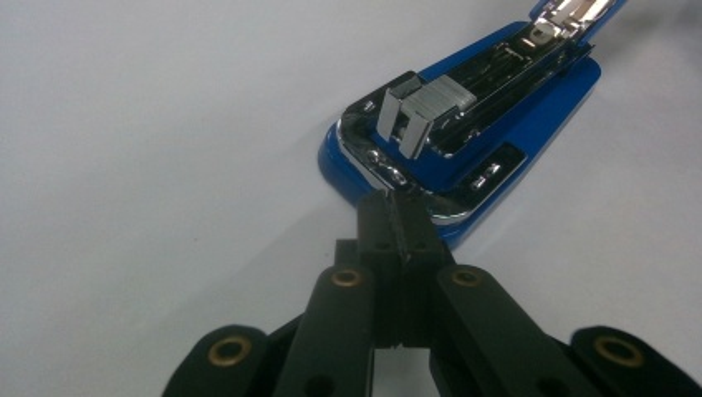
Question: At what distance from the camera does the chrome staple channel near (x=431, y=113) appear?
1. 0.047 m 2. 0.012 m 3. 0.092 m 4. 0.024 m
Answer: 3

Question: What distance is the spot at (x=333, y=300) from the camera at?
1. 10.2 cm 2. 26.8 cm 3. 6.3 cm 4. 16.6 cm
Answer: 3

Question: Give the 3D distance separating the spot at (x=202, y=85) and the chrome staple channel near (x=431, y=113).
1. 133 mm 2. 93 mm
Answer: 2

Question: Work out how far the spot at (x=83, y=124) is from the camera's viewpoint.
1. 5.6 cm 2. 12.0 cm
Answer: 2

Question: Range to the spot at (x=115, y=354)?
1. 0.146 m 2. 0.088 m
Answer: 2

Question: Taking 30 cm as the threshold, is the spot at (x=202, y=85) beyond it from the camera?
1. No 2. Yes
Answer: 1

